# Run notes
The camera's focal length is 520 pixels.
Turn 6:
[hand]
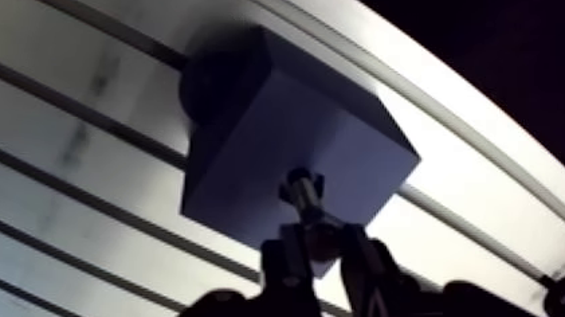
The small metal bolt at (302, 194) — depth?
19.6 centimetres.
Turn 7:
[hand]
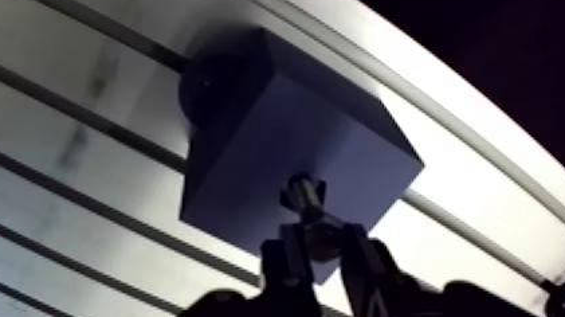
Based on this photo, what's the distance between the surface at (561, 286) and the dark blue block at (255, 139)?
29.6 centimetres.
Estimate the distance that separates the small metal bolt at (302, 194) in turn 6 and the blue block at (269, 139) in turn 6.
2.5 centimetres.
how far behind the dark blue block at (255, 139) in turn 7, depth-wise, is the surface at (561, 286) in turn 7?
15.5 centimetres.
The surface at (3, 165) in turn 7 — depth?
26.7 centimetres.
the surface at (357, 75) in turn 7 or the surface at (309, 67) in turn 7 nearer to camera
The surface at (309, 67) in turn 7.
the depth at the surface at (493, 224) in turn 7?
31.6 centimetres.
